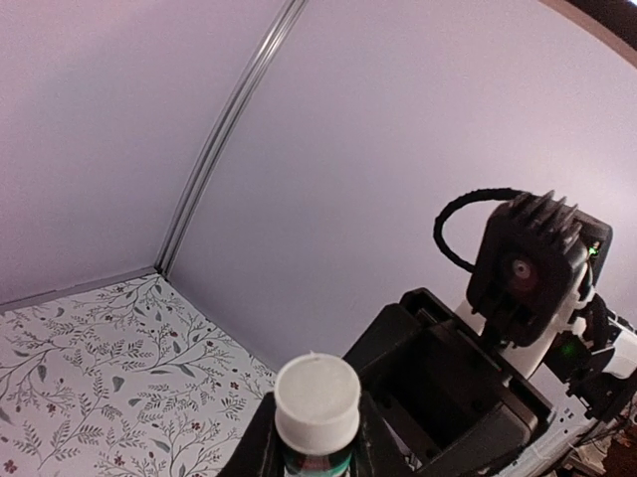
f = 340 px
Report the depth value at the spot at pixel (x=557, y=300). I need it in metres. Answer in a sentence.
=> Seen from the camera, the spot at pixel (x=557, y=300) lies at a depth of 0.087 m.
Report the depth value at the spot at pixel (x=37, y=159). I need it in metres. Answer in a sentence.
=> The photo places the spot at pixel (x=37, y=159) at a depth of 0.355 m.
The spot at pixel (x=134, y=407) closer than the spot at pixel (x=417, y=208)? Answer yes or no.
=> Yes.
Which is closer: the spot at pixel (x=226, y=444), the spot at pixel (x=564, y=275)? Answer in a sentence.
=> Out of the spot at pixel (x=226, y=444) and the spot at pixel (x=564, y=275), closest to the camera is the spot at pixel (x=564, y=275).
